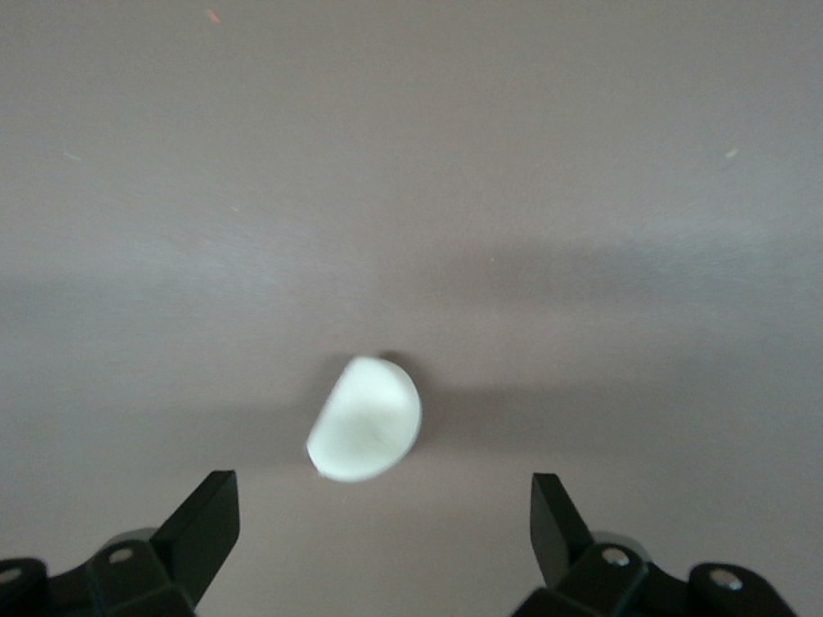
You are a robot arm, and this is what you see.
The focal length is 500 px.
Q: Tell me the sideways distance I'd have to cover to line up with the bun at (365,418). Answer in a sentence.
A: Compared with the fingertips, the bun at (365,418) sits off to the side by 1.5 cm to the left.
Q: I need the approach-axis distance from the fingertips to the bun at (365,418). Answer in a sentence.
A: The approach-axis offset between the TCP and the bun at (365,418) is 9.1 cm.
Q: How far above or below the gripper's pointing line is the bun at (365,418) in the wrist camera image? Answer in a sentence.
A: Measured in the wrist cam image, the bun at (365,418)'s vertical distance from the end effector's aim line is 0.1 cm up.
